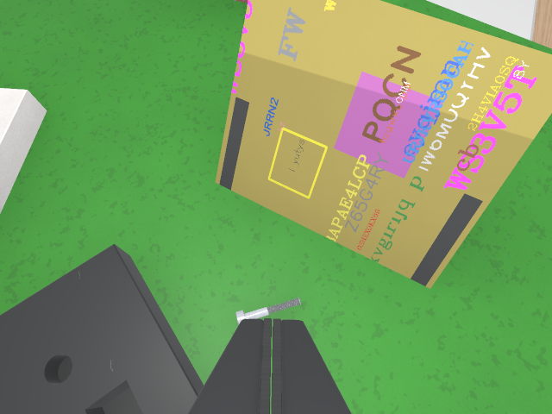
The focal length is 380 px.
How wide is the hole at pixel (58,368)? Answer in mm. 9 millimeters
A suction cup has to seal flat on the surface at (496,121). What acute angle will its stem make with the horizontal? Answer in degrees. 35 degrees
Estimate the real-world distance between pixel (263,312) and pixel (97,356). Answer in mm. 55 millimeters
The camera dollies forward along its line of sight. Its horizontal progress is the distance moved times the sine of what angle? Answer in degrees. 25 degrees
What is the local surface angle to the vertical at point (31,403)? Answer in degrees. 90 degrees
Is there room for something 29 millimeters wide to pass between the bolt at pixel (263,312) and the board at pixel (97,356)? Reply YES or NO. NO
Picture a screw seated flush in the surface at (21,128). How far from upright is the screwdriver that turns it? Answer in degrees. 90 degrees
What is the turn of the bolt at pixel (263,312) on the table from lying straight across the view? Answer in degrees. 17 degrees
